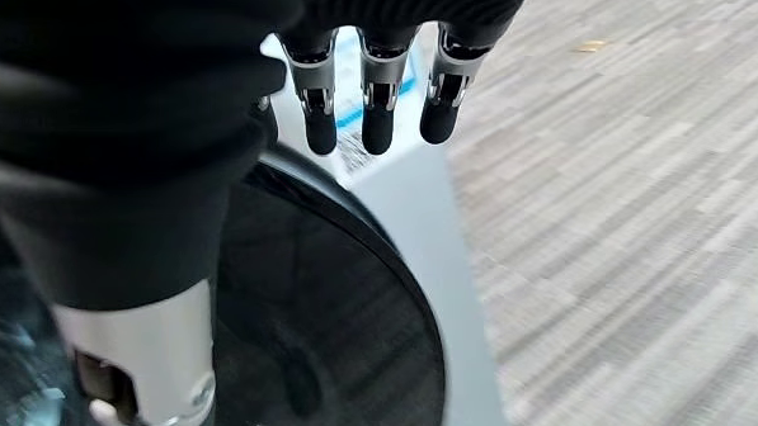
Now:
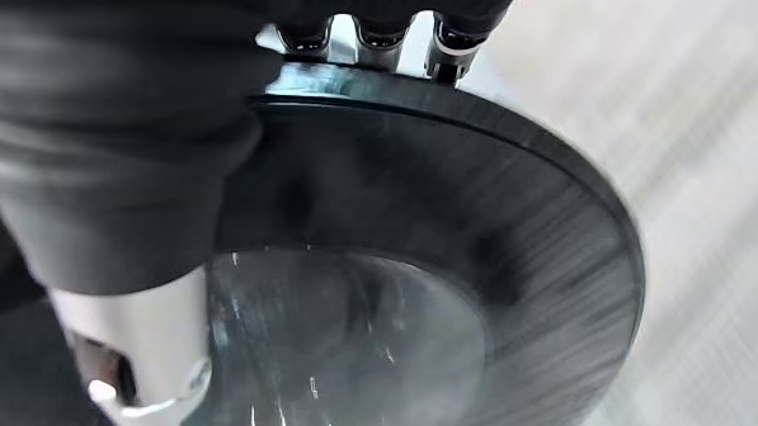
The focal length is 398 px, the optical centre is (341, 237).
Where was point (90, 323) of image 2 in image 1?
on the gripper
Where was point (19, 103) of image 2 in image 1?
on the gripper
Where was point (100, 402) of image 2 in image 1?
on the gripper
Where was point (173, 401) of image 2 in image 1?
on the gripper
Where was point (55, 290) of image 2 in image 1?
on the gripper
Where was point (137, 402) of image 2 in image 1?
on the gripper
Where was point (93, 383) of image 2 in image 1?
on the gripper
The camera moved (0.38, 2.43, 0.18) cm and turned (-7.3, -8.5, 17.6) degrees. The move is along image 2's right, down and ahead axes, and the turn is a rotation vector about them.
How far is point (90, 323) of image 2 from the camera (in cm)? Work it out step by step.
Same point in image 1: it moves with the camera, so can't triangulate
Depth ≈ 6.6 cm
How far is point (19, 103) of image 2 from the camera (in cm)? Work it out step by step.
Same point in image 1: it moves with the camera, so can't triangulate
Depth ≈ 4.7 cm
